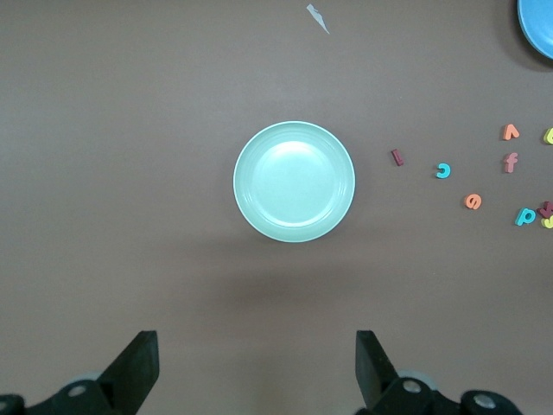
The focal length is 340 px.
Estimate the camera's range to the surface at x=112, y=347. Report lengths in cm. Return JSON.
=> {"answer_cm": 61.2}
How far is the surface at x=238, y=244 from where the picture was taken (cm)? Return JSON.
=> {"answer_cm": 58.3}
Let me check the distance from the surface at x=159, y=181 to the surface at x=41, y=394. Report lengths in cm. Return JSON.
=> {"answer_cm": 46.8}
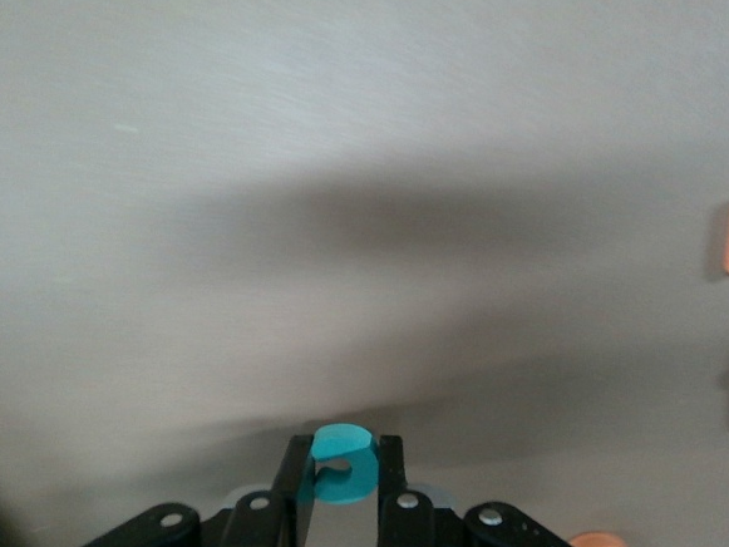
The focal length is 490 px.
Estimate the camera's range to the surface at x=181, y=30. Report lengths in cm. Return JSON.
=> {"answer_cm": 13.8}
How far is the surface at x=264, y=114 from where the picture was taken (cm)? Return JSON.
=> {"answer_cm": 14.2}
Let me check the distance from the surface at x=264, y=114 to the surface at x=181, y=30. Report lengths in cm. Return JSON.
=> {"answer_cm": 3.2}
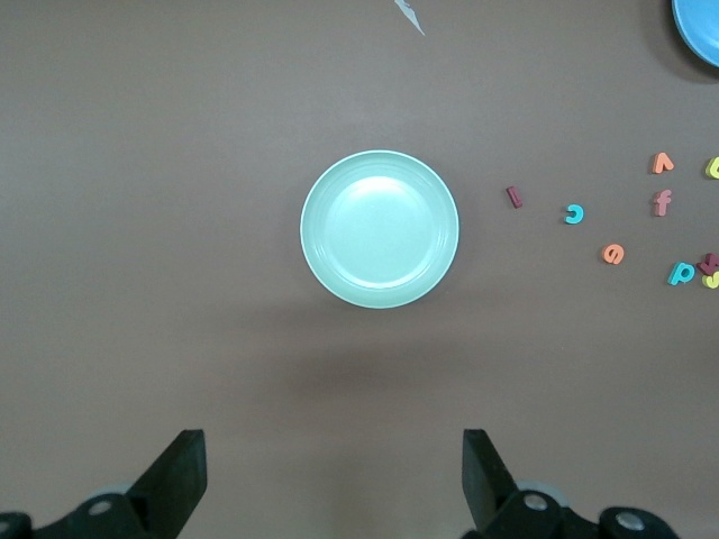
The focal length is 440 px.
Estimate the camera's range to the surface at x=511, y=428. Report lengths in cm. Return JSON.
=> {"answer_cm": 60.5}
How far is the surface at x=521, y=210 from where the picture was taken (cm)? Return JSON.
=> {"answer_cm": 56.2}
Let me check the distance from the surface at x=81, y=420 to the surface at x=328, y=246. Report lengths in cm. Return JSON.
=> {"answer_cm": 43.2}
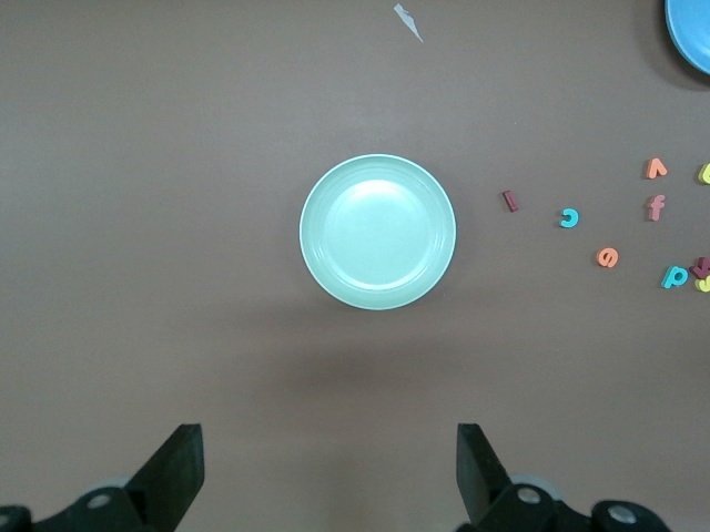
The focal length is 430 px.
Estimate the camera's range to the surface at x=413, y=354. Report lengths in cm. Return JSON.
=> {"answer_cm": 59.0}
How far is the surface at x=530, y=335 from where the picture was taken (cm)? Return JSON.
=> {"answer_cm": 58.6}
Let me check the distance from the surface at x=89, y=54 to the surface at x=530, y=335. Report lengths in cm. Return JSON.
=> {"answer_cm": 68.0}
